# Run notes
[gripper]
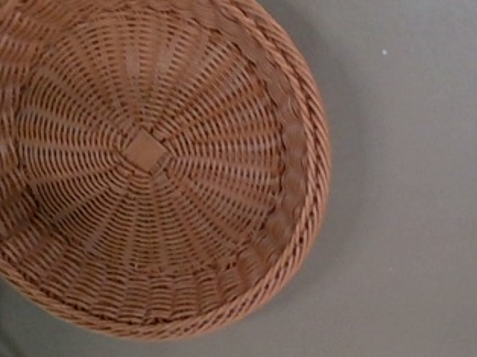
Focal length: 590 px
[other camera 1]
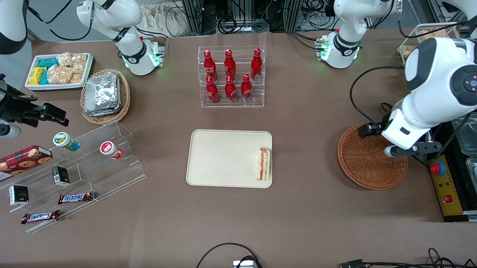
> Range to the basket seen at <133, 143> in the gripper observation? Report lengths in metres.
Somewhere near 0.481 m.
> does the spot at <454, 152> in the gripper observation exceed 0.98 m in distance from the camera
nope
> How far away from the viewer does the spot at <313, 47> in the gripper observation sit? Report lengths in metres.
Depth: 0.455 m.
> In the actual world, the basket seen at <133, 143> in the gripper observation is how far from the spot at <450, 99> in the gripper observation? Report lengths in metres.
~0.253 m
